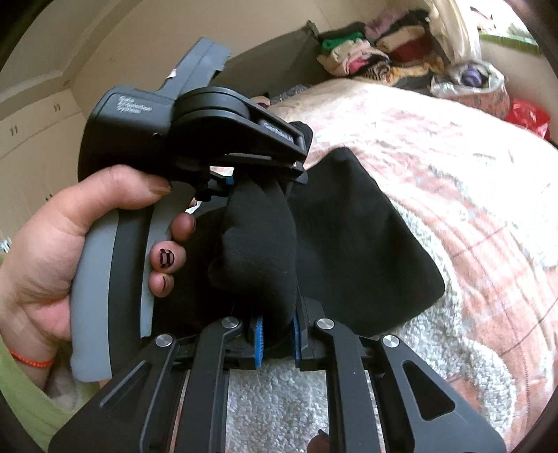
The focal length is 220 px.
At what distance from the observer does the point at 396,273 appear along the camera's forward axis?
0.11m

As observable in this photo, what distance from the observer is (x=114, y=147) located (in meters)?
0.06

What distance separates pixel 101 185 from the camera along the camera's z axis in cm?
6.7

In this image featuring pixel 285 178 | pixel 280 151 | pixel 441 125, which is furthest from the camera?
pixel 441 125

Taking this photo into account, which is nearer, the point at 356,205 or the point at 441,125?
the point at 356,205

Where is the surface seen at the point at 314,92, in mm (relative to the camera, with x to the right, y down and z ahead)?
(227, -831, 1101)

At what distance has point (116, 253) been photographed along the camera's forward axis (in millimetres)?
78

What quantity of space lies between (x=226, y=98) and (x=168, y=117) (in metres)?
0.03

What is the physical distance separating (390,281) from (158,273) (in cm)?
12.6

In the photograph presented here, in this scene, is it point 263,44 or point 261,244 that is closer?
point 261,244

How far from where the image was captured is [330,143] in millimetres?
359

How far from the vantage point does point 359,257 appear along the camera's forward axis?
5.21 inches

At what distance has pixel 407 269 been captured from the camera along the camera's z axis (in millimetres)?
104

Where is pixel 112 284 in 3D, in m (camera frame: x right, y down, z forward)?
(-0.074, 0.025, 0.073)

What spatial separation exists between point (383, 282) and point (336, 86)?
122.4 centimetres

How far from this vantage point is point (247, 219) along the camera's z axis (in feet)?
0.30

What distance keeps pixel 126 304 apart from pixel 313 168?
0.23 meters
